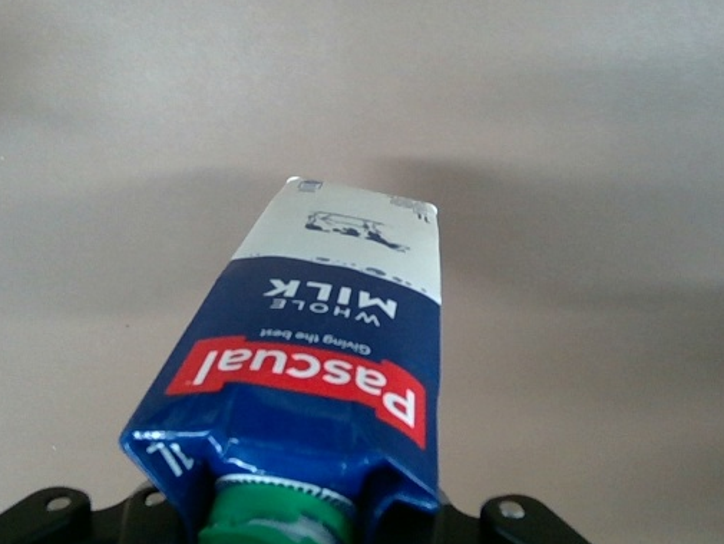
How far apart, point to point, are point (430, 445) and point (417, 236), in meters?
My estimate is 0.084 m.

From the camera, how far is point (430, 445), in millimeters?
Around 109 mm.

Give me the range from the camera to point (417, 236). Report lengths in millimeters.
Roughly 180 mm from the viewpoint.

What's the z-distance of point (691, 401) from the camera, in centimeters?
I'd estimate 45.0 cm.

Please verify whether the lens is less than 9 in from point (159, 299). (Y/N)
N.

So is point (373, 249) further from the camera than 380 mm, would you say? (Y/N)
N.

